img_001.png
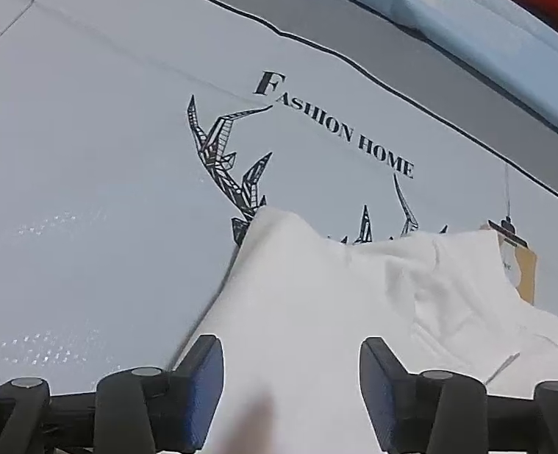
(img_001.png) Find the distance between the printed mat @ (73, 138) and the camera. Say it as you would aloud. Twenty-nine centimetres.
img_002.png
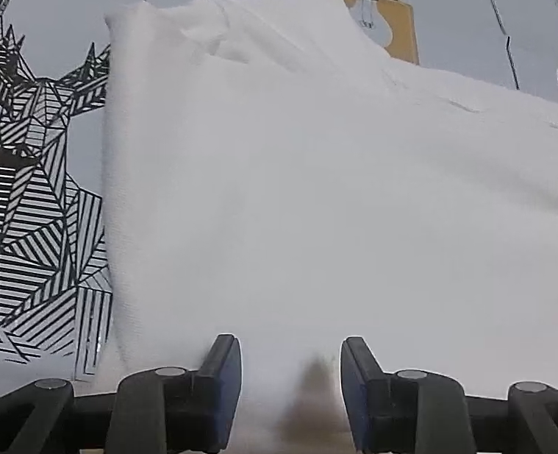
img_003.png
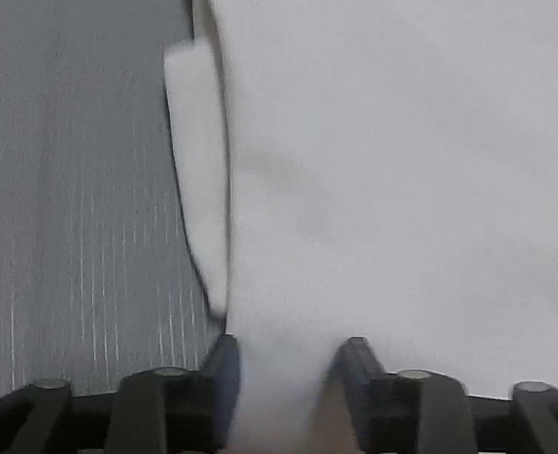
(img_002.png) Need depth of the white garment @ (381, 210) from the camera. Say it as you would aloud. Twenty-four centimetres.
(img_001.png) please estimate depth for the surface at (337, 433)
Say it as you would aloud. Twenty-six centimetres.
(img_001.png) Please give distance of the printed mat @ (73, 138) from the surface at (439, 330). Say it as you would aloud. Twenty-four centimetres.
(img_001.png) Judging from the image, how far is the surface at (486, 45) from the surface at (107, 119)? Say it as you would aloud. Thirty-eight centimetres.
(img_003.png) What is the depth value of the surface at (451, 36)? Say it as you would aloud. Twenty-three centimetres.
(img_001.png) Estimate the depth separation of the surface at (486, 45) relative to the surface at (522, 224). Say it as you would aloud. Nine centimetres.
